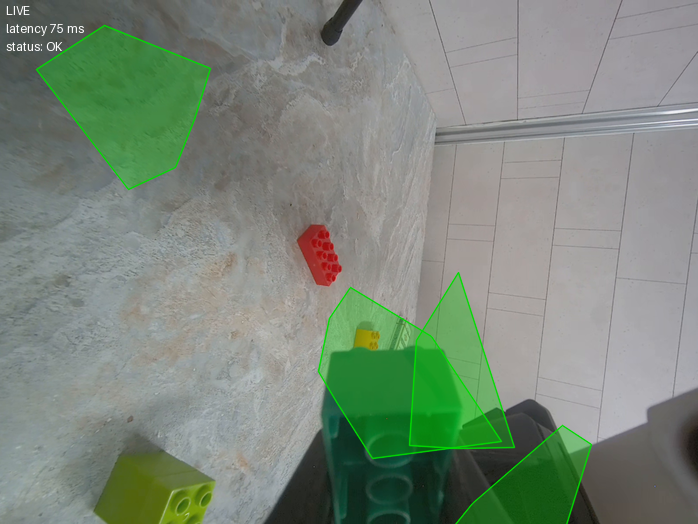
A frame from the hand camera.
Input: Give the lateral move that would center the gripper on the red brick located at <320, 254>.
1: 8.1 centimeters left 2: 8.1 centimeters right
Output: 1
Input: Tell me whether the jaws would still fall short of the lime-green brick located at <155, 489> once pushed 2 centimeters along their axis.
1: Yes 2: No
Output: 1
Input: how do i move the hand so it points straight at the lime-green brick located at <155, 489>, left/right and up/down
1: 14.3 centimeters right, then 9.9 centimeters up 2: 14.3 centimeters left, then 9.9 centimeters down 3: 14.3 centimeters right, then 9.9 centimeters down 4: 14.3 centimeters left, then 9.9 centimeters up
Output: 2
